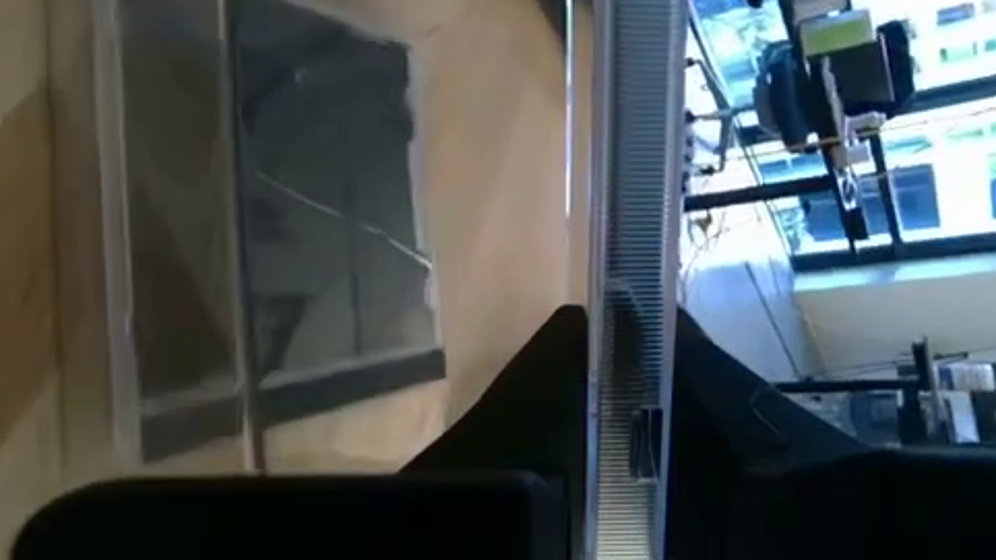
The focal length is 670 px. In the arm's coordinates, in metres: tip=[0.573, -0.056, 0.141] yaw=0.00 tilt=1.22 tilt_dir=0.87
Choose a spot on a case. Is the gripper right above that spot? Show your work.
Case: at (614, 89)
Spot straight below the gripper: (118, 398)
Gap right in the image ≈ -0.045 m (measured parallel to the ground, though from here the point appears right of the landing spot)
Gap up in the image ≈ 0.011 m
Image right, in the arm's axes = (cos(yaw), sin(yaw)) = (cos(0.00), sin(0.00)) = (1.000, 0.000)
Image up, in the arm's axes = (-sin(yaw), cos(yaw)) = (0.000, 1.000)
Move = gap right × image right + gap up × image up = -0.045 × (1.000, 0.000) + 0.011 × (0.000, 1.000) = (-0.045, 0.011) m
New position = tip + move = (0.573, -0.056) + (-0.045, 0.011) = (0.528, -0.045) m
Length of the move = √((-0.045)² + 0.011²) = 0.046 m
Lined up (within 0.02 m)? 0.046 ≥ 0.02, so no
